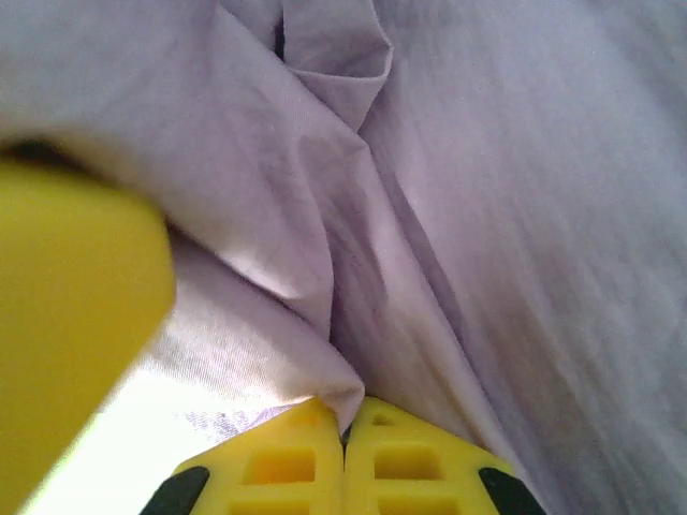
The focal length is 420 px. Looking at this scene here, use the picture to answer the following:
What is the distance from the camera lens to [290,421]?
3.13 inches

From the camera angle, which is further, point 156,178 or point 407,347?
point 407,347

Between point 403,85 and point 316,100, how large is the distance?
18 mm

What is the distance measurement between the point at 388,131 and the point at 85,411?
71 millimetres

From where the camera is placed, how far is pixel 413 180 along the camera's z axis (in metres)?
0.085

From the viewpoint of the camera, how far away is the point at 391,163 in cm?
8.7

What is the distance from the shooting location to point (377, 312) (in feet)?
0.282

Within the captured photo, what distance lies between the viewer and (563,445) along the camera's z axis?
0.076 m

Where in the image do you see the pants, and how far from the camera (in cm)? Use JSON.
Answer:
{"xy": [515, 193], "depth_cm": 7.6}

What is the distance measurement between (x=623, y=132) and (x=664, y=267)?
23 mm

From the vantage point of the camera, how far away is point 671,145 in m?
0.065

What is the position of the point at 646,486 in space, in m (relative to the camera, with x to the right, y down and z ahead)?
(0.050, 0.037, 0.069)

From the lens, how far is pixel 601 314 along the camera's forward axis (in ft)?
0.232

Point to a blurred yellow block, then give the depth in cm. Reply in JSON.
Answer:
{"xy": [75, 290], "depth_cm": 4.1}

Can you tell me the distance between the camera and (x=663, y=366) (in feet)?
0.219

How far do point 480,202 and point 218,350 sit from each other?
0.185 feet

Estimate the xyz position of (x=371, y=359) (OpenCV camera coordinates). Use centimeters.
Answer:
(0.6, 2.0, 8.8)
